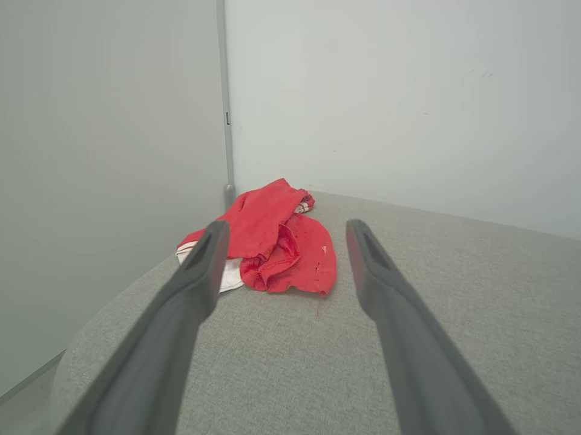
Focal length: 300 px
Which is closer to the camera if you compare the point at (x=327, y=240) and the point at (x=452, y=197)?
It's the point at (x=327, y=240).
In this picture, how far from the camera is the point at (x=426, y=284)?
Roughly 339 millimetres from the viewpoint.
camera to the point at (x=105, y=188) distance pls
Around 600 millimetres.
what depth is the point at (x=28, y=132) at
Approximately 460 millimetres.
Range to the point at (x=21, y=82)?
Estimated at 435 millimetres.
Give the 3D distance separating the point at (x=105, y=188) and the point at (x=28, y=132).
Approximately 166 millimetres.
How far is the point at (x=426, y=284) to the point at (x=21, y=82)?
That's roughly 645 millimetres.
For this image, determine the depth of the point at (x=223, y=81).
Its depth is about 833 millimetres.
